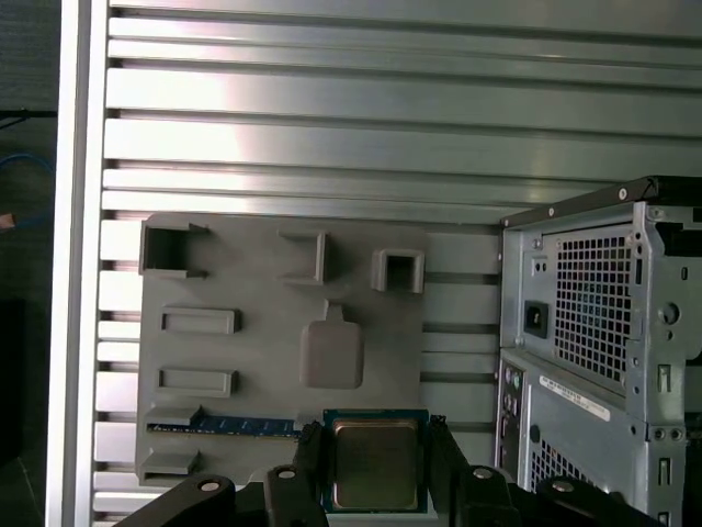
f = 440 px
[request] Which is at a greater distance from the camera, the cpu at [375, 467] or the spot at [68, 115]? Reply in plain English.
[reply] Comparing how far the cpu at [375, 467] and the spot at [68, 115] are from the camera, the farther is the spot at [68, 115].
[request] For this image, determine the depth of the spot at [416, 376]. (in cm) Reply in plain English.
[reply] From the viewpoint of this photo, the spot at [416, 376] is 34.1 centimeters away.
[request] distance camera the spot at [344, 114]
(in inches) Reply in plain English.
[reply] Along the camera's viewing axis, the spot at [344, 114] is 13.5 inches out.
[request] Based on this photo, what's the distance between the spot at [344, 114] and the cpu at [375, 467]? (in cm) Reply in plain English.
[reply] From the spot at [344, 114] to the cpu at [375, 467] it is 27.3 centimeters.
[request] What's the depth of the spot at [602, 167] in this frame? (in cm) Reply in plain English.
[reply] The spot at [602, 167] has a depth from the camera of 34.9 centimeters.
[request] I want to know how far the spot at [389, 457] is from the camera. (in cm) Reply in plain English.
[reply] Along the camera's viewing axis, the spot at [389, 457] is 14.7 centimeters out.
